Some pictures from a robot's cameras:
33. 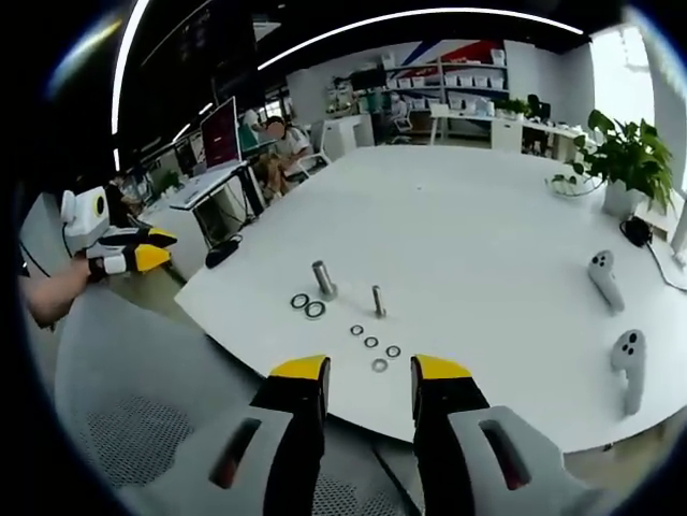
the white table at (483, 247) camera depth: 0.390 m.
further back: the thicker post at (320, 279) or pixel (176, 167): Pixel (176, 167).
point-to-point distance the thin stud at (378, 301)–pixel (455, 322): 0.113 m.
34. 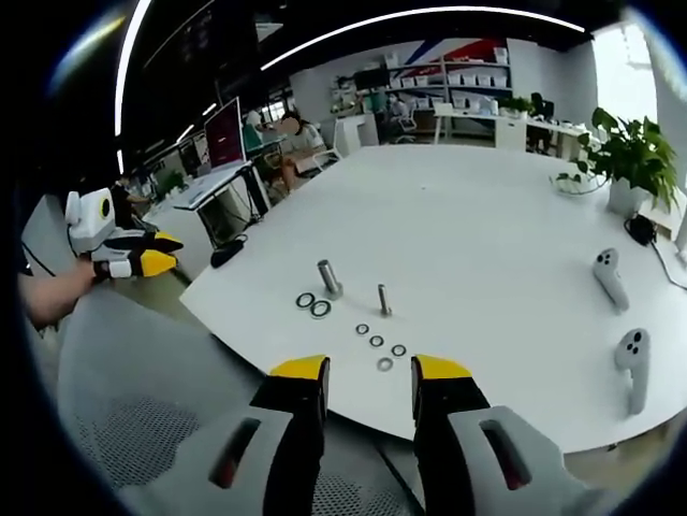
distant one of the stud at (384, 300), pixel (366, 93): Pixel (366, 93).
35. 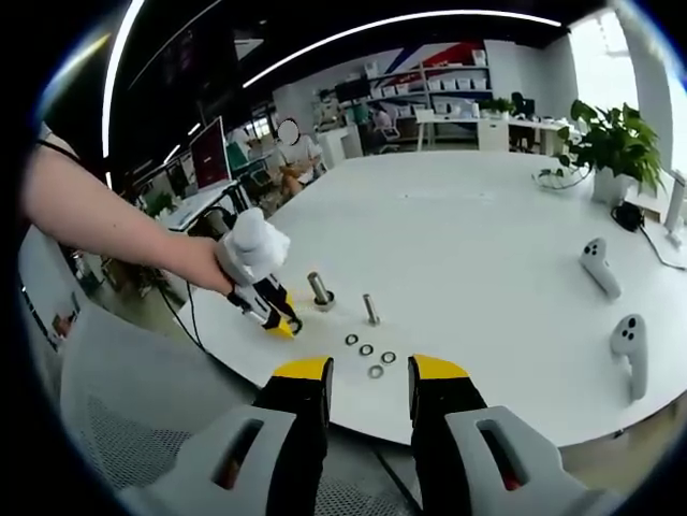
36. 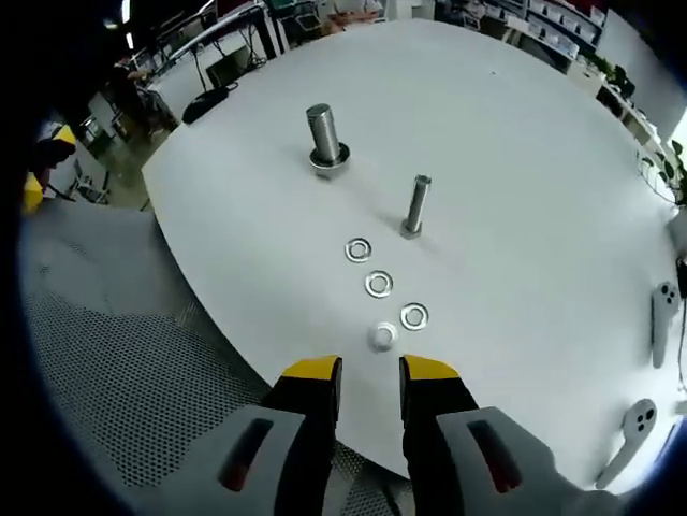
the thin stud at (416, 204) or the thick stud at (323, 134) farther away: The thick stud.
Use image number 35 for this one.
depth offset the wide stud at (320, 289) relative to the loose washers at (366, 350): 0.062 m.
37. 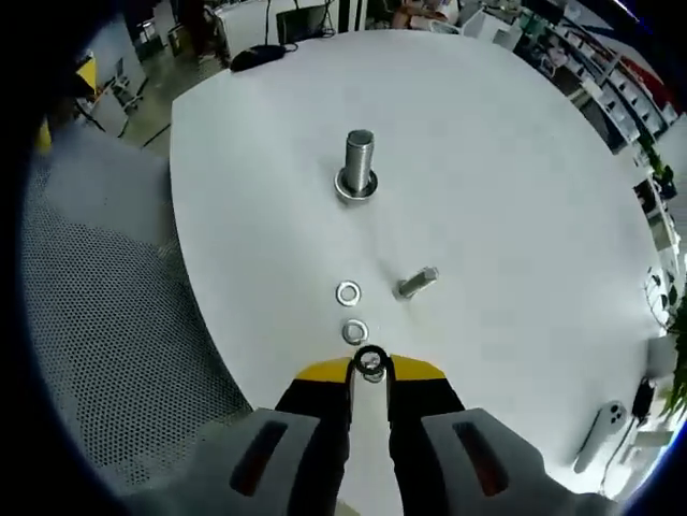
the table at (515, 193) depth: 0.223 m.
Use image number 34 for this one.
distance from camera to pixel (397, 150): 1.063 m.
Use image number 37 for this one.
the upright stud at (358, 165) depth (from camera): 0.154 m.
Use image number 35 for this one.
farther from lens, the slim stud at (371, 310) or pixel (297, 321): Pixel (297, 321).
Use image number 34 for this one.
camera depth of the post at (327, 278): 0.349 m.
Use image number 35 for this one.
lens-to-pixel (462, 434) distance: 0.047 m.
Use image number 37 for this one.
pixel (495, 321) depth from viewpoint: 0.178 m.
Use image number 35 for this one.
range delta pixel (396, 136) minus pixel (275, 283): 4.239 m.
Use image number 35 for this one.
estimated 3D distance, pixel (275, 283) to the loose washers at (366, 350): 0.171 m.
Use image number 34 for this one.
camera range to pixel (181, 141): 3.375 m.
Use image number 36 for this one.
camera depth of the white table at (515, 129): 0.214 m.
